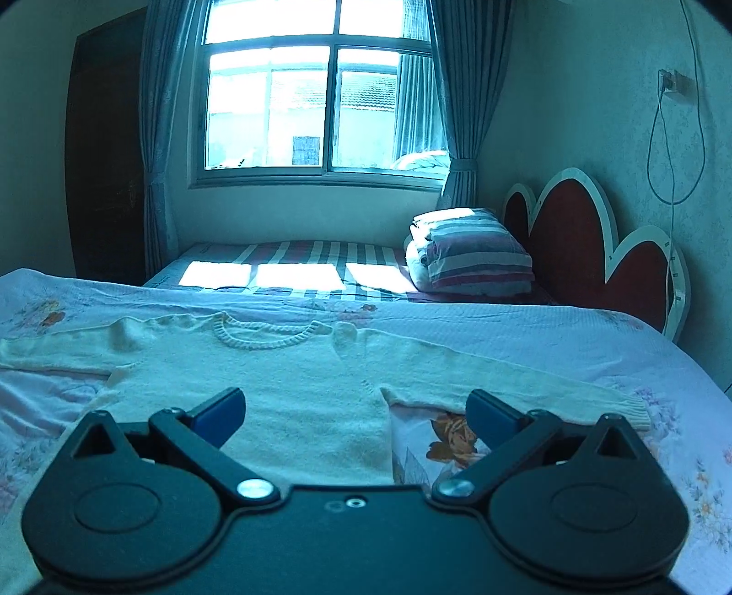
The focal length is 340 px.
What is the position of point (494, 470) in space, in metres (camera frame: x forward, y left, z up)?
(0.063, -0.029, -0.034)

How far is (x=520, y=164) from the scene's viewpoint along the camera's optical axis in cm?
167.8

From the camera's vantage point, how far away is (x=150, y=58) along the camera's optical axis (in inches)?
49.81

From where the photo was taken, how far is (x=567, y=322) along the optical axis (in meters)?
0.56

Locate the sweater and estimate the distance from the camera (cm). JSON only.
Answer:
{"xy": [293, 380], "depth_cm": 38.9}

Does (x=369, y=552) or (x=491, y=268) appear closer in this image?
(x=369, y=552)

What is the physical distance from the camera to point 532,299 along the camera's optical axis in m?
1.35

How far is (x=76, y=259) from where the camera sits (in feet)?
6.17

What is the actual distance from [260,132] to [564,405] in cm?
209.4

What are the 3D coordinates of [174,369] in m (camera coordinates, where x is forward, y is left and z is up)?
(0.381, 0.233, -0.070)

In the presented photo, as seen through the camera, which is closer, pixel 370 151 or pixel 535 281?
pixel 535 281

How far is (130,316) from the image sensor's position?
0.46 m

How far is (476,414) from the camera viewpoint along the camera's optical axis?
4.73 inches

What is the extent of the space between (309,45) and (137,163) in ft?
4.20

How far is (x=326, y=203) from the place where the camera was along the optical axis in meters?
1.92

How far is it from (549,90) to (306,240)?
5.463 feet

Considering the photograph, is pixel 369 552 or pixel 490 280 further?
pixel 490 280

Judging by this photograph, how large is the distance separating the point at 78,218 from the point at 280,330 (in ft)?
7.89
